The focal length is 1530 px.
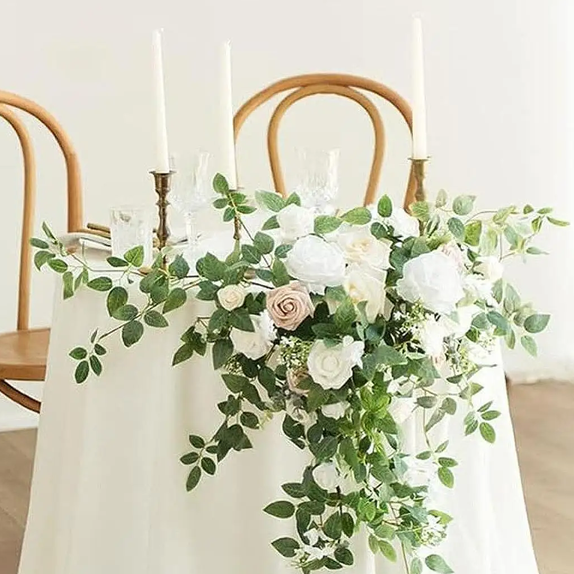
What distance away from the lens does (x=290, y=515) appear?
2.27 metres

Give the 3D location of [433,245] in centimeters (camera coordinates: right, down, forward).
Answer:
(22, -6, 227)

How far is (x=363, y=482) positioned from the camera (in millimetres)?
2248

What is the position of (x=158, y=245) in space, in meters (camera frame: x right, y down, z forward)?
(-0.21, -0.07, 2.52)

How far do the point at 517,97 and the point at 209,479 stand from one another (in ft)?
8.34

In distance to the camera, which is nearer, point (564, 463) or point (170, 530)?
point (170, 530)

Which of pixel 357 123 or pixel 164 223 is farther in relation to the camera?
pixel 357 123

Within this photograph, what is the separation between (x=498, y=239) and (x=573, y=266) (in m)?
2.34

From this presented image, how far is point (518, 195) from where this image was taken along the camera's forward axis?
464 centimetres

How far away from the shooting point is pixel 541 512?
346 centimetres

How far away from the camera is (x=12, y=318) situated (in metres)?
4.17

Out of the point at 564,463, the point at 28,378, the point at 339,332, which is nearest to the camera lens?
the point at 339,332

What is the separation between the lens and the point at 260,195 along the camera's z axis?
90.6 inches

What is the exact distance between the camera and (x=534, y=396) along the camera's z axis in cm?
448

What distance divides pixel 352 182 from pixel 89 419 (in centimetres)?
218

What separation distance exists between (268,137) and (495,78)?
47.0 inches

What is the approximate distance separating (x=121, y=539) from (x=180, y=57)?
82.0 inches

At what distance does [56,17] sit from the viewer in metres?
4.07

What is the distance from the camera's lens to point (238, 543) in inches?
92.7

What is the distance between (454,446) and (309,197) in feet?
1.82

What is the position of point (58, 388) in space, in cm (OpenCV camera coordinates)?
(-38, 17, 252)

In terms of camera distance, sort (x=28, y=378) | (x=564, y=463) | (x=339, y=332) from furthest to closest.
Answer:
(x=564, y=463) → (x=28, y=378) → (x=339, y=332)

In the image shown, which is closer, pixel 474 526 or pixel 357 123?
pixel 474 526
